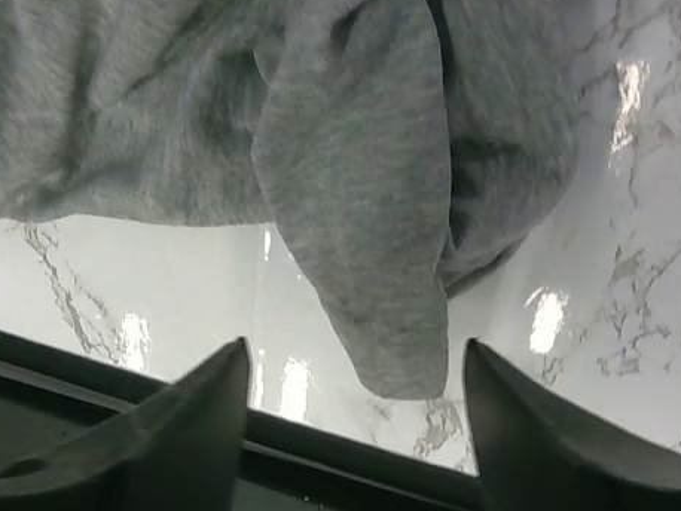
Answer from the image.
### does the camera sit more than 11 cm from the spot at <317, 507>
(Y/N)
Y

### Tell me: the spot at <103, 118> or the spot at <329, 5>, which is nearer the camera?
spot at <329, 5>

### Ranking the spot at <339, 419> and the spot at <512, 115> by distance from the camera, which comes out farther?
spot at <339, 419>

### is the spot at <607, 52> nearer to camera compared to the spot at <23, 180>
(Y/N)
Y

